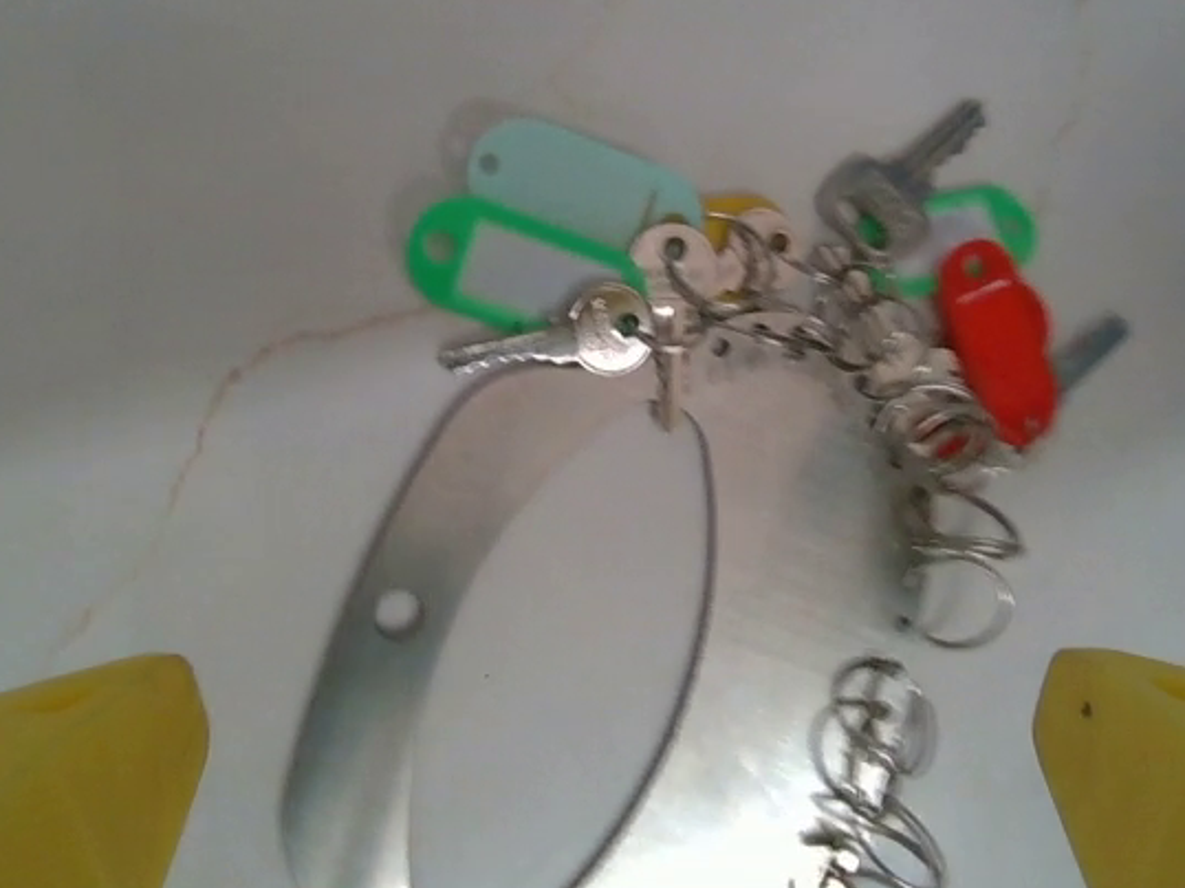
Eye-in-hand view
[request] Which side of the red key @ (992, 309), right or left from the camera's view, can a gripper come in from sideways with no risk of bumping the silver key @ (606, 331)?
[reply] right
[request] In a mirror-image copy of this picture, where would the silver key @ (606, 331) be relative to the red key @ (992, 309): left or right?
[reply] right
